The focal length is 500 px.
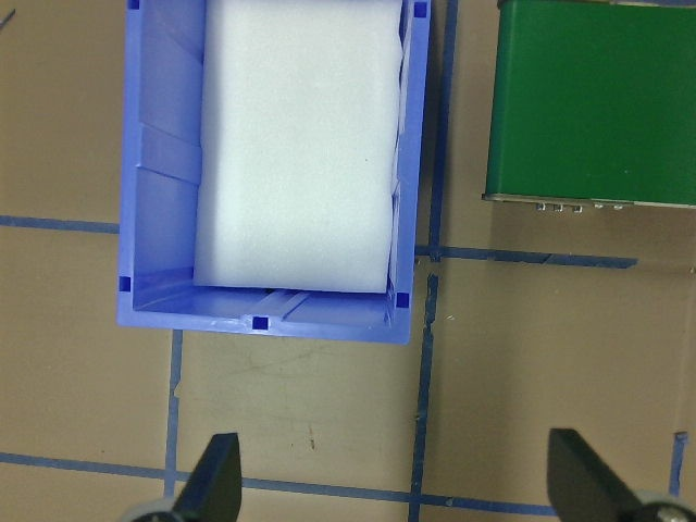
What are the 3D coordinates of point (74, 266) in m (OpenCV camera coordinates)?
(-0.272, 0.005, 0.493)

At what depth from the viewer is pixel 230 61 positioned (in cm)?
43.7

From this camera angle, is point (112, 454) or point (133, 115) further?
point (112, 454)

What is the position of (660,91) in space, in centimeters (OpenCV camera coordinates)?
(23.6, -13.0, 38.4)

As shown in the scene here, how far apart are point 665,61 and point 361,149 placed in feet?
0.797

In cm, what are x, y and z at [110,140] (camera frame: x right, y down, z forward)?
(-23.3, -11.6, 48.4)

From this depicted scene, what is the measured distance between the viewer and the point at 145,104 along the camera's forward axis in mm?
349

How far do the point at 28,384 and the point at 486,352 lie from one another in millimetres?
453

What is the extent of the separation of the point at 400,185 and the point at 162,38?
0.208 m

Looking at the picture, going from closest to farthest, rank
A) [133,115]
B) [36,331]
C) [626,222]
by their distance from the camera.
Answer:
[133,115] < [626,222] < [36,331]

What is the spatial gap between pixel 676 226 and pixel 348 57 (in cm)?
33.1

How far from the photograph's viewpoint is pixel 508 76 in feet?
1.282

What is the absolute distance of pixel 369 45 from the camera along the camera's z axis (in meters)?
0.429

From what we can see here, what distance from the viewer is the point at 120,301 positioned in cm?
34.5

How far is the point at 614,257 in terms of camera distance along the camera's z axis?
18.09 inches

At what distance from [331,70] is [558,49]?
0.599ft

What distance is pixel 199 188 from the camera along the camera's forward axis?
44.4 centimetres

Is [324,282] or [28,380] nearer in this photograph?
[324,282]

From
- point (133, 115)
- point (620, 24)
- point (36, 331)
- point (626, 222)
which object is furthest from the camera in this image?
point (36, 331)

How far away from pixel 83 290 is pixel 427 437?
14.34 inches

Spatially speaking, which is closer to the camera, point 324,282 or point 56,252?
point 324,282

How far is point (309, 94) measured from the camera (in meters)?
0.435

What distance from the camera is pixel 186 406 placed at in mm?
493
